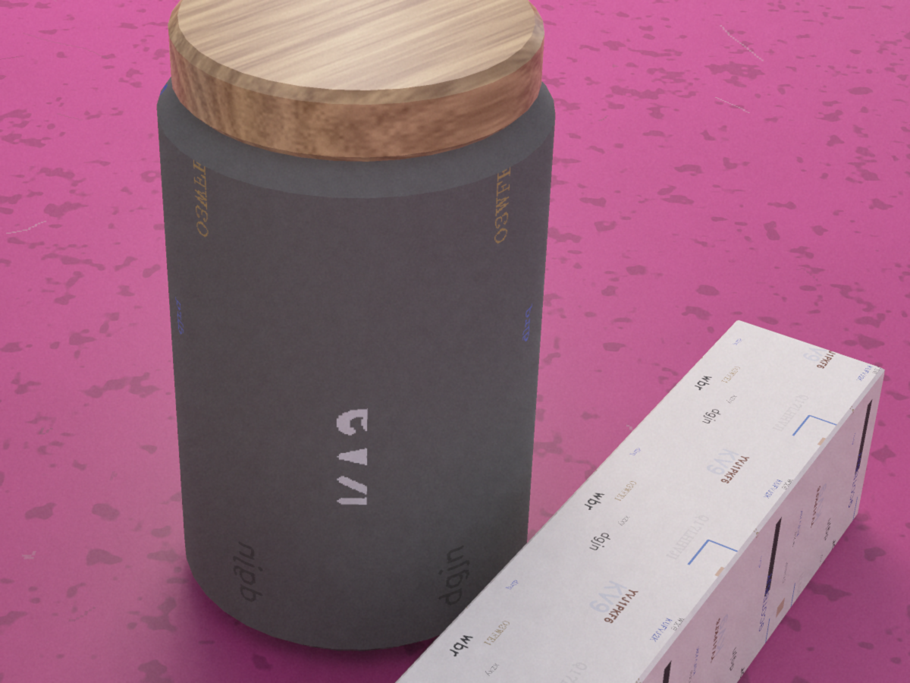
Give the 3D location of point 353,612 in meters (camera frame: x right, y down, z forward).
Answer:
(-0.023, 0.060, 0.405)

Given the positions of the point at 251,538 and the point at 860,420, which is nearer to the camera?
the point at 251,538

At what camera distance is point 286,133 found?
346 millimetres

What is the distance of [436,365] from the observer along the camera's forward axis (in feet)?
1.23

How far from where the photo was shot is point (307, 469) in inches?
15.13

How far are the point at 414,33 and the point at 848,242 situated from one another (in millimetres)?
259

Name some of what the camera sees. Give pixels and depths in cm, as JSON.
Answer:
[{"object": "jar", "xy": [355, 304], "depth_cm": 36.1}]

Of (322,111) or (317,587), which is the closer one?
(322,111)

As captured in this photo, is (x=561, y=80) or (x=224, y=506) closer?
(x=224, y=506)

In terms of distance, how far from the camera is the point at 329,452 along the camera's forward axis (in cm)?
38.1

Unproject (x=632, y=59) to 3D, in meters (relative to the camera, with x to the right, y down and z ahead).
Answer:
(0.068, -0.107, 0.698)

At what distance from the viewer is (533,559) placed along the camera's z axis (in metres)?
0.38

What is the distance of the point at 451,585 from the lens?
41.0 centimetres

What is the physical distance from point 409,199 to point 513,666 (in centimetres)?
9.2

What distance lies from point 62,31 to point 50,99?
60 mm

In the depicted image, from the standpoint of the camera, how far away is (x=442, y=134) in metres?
0.35

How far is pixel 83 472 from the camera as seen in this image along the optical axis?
47.2cm

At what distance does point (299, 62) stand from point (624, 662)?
0.13 metres
